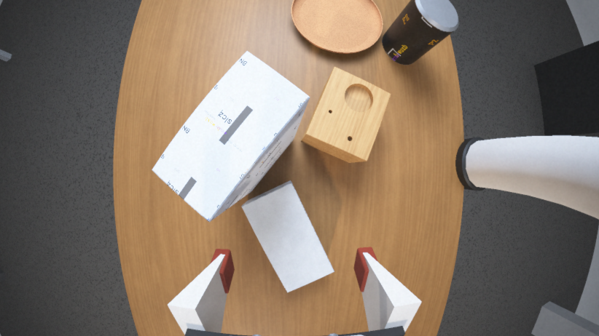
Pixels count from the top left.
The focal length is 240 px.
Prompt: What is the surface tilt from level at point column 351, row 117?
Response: roughly 0 degrees

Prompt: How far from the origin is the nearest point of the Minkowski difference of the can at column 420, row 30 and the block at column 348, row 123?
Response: roughly 9.2 centimeters

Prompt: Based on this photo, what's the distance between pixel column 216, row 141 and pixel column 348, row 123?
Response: roughly 16.6 centimeters

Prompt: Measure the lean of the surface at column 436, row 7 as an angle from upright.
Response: roughly 90 degrees

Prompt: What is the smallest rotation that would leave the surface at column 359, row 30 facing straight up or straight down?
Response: roughly 0 degrees

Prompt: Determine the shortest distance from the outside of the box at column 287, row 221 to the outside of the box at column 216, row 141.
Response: roughly 0.9 centimeters

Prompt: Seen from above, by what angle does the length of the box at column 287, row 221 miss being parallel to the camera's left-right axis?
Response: roughly 65 degrees

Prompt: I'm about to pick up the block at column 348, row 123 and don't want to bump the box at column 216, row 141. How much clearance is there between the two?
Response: roughly 1.0 centimeters

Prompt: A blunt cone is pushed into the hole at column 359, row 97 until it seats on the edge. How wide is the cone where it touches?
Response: roughly 3.4 centimeters

